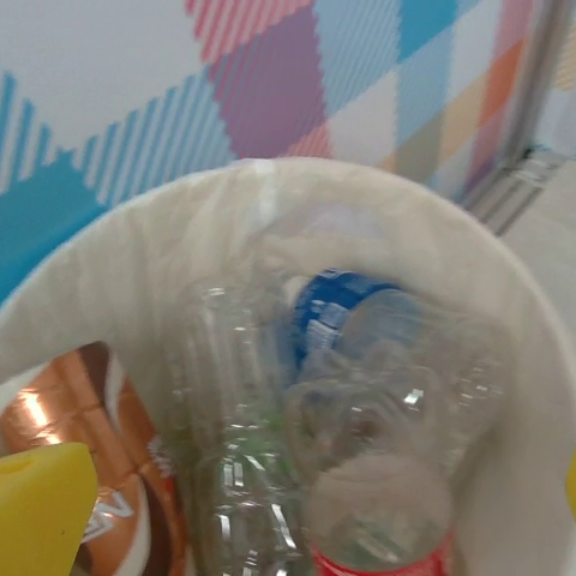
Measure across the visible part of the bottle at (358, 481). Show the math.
Actual size ≈ 6.2 cm
Edge pixels: (306, 492), (438, 466)
Size in the image = √((438 − 306)² + (492 − 466)²) = 135 px
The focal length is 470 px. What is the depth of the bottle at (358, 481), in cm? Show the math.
Depth = focal length × actual size ÷ size in the image = 470 × 6.2 ÷ 135 = 21.6 cm
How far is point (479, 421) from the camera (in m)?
0.23
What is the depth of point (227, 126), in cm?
28.8
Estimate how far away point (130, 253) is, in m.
0.27
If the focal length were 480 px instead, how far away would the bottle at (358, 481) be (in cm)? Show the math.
Depth = focal length × actual size ÷ size in the image = 480 × 6.2 ÷ 135 = 22.0 cm
